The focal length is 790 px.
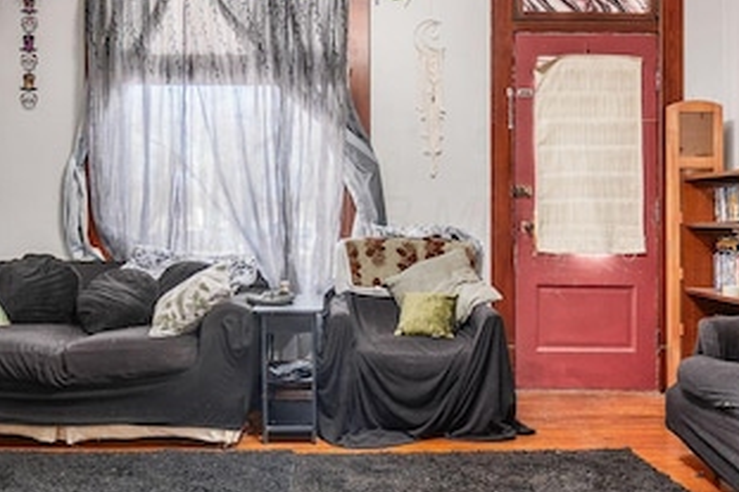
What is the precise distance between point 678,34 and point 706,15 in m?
0.23

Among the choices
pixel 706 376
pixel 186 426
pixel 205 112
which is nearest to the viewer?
pixel 706 376

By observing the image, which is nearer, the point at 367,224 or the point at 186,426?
the point at 186,426

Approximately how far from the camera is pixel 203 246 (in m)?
4.56

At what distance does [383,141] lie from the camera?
4.63 meters

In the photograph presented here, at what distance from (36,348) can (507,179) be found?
266 centimetres

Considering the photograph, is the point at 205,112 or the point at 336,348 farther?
the point at 205,112

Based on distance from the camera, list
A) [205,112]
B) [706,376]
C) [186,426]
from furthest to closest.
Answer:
[205,112] > [186,426] > [706,376]

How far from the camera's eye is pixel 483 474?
3068 mm

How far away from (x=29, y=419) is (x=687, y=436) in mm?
2774

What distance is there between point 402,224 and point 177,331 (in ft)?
5.23

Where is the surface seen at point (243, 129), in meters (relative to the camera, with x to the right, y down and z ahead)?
(-0.72, -0.67, 4.52)

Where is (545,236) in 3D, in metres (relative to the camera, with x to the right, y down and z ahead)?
(1.03, -0.06, 4.59)

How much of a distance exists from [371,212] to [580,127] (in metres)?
1.33

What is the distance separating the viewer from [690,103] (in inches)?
167

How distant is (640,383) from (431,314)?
163cm

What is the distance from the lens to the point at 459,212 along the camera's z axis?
4656 millimetres

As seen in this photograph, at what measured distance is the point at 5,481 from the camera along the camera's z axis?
9.95 feet

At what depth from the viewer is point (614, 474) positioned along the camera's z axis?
306 centimetres

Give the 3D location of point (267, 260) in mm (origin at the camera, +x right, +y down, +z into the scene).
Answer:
(-577, 76, 4512)

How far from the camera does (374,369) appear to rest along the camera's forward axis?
3565 mm

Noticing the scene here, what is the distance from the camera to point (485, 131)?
4636 mm

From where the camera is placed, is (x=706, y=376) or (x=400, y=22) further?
(x=400, y=22)
